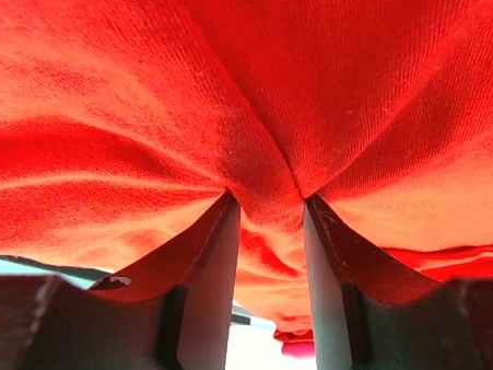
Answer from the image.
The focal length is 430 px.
1. Measure the sideways offset of the red t-shirt at (x=304, y=21) from the jaws. Use cm. Return JSON. Count right as positive.
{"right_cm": 0.8}
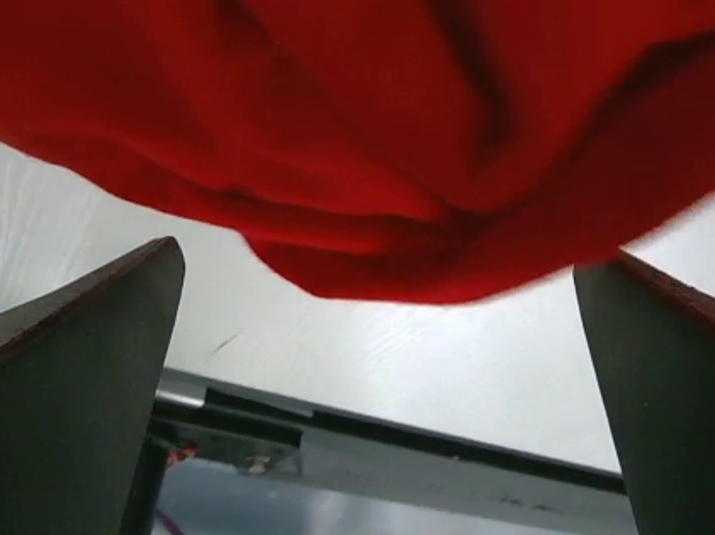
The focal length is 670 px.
2. Measure the sideways offset of the metal rail at (x=394, y=445) from the jaws. Use cm. Return JSON. Use signs: + is right.
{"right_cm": 0.9}
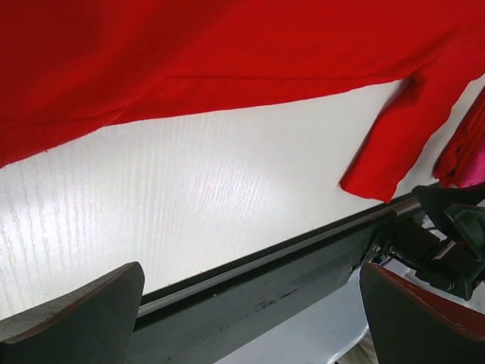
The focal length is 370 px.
3. Measure the sideways offset of the red hem at (x=223, y=94) from the jaws. Use cm. Return JSON. Use signs: + is right.
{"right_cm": -1.5}
